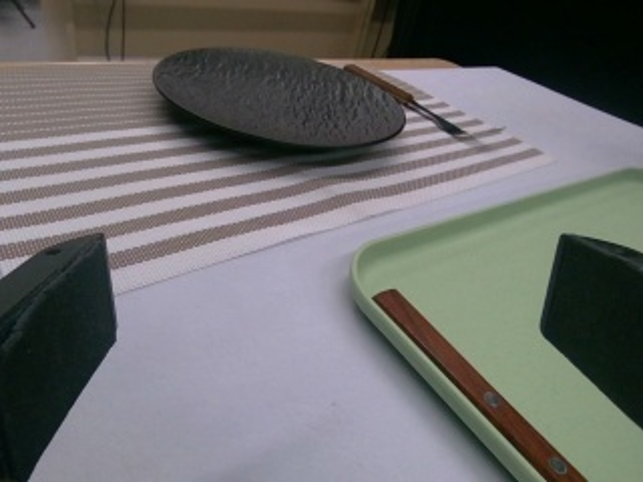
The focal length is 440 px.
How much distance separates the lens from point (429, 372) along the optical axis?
0.17m

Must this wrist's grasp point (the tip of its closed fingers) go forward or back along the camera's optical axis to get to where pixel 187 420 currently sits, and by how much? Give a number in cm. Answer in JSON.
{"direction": "forward", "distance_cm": 3.4}

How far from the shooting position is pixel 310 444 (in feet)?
0.49

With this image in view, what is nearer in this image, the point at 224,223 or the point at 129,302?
the point at 129,302

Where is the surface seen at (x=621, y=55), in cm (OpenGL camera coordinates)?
(69.6, 43.3, -107.8)

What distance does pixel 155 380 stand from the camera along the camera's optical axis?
0.15 metres

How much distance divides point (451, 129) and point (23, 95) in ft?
1.21

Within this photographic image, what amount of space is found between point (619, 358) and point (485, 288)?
153 mm

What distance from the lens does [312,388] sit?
168mm

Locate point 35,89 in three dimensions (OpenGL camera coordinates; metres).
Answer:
(-0.218, 0.116, -0.312)

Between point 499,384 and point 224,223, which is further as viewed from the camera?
point 224,223

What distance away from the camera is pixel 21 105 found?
0.29 m

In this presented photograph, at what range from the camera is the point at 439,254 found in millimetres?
256

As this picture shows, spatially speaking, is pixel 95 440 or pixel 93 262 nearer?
pixel 93 262

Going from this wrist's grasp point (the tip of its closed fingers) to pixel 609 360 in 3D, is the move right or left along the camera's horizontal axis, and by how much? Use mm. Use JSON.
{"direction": "right", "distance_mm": 59}

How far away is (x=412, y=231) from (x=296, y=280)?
0.07 meters

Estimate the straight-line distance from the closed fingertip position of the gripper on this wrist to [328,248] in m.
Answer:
0.13

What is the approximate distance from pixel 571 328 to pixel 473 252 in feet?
0.55

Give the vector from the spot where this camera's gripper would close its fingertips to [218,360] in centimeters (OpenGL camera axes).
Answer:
(-4.0, -4.5, -5.5)

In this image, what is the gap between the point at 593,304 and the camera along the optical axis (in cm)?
9.7

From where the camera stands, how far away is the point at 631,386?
0.09 meters

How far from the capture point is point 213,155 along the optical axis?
11.44 inches

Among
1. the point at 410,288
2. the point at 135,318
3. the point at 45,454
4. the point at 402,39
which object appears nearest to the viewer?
the point at 45,454

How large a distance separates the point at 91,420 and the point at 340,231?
0.16 m

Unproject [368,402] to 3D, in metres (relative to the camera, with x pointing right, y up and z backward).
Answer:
(0.018, -0.062, -0.169)

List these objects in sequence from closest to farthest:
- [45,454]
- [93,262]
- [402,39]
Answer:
[93,262] → [45,454] → [402,39]

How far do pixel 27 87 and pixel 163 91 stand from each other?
0.11m
